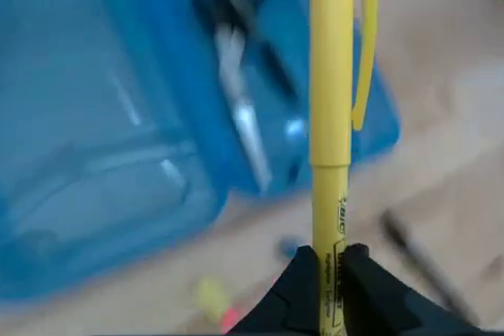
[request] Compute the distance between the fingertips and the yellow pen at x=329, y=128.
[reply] 1.6 inches
